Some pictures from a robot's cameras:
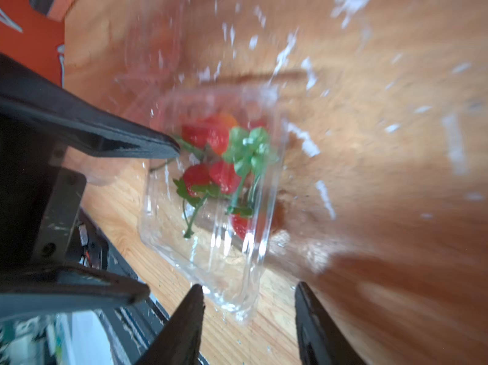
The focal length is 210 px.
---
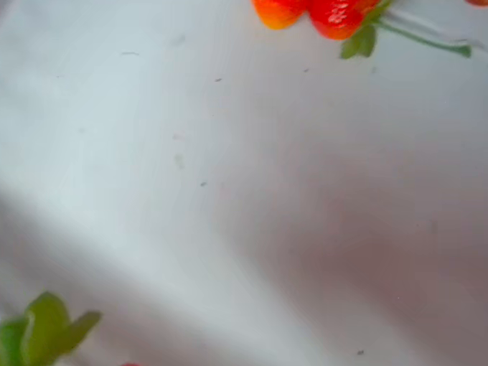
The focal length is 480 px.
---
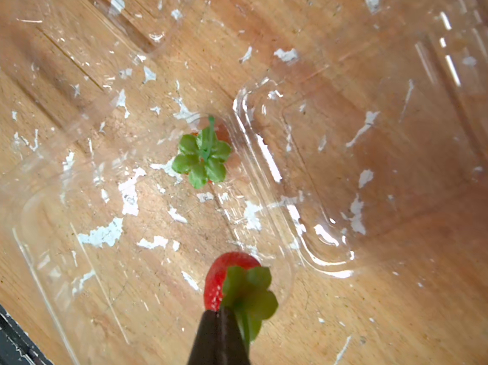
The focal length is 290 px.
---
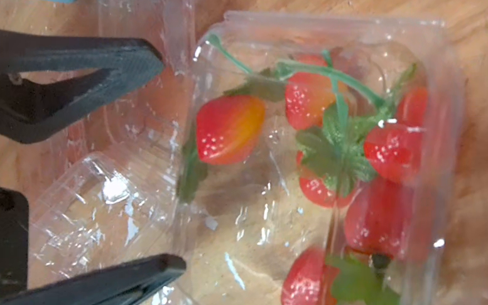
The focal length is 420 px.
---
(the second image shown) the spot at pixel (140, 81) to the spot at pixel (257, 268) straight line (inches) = 3.0
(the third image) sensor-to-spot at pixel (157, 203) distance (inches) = 6.9
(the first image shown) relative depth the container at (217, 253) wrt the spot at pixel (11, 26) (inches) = -11.3
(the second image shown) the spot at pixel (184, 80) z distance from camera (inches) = 7.1
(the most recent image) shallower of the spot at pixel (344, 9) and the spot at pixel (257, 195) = spot at pixel (344, 9)
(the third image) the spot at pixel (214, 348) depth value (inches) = 3.1
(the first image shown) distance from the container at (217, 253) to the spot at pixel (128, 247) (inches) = 6.7
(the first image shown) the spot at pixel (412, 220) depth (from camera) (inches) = 3.1
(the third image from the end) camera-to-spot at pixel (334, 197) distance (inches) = 7.3
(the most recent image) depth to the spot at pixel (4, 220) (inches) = 7.2
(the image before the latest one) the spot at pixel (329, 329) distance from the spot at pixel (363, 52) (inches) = 5.6
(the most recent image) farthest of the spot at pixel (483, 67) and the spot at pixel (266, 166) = spot at pixel (266, 166)
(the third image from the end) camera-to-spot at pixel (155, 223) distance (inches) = 6.8
